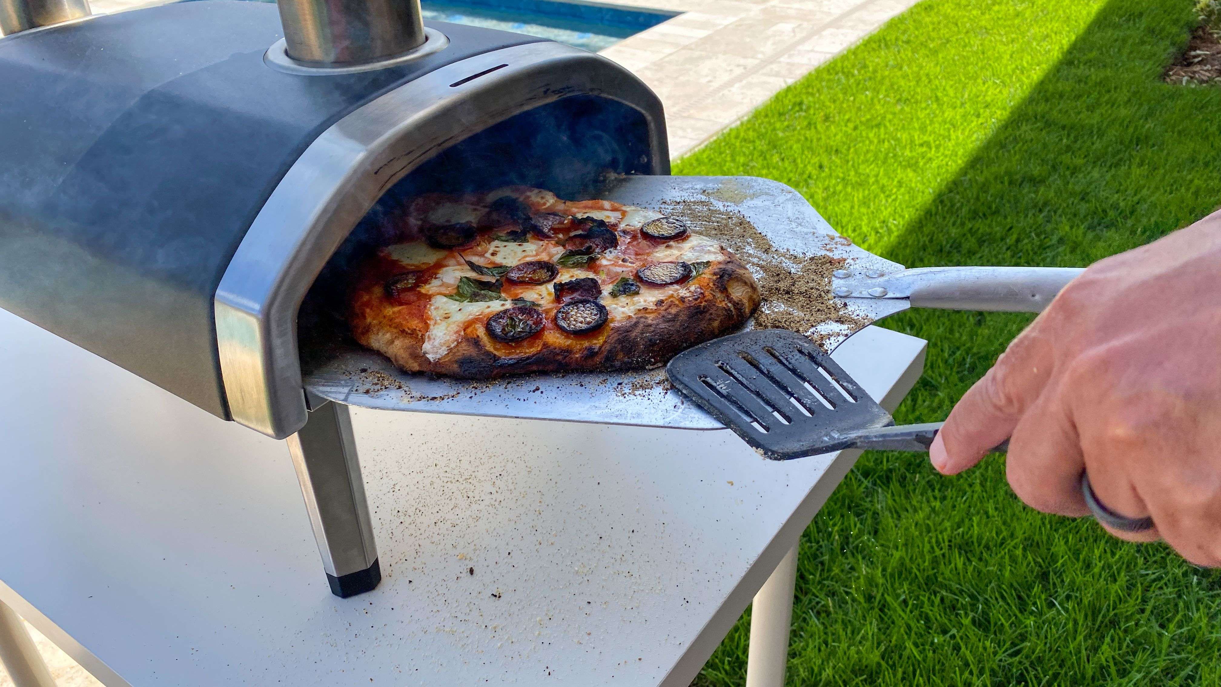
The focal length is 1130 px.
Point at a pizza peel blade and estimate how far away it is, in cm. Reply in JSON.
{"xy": [634, 386], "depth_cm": 66.9}
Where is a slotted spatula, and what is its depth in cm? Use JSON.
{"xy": [788, 397], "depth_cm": 61.4}
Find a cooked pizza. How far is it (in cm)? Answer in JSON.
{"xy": [544, 286], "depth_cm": 77.1}
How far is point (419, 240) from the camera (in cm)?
83.7
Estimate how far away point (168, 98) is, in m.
0.70
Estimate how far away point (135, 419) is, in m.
0.90
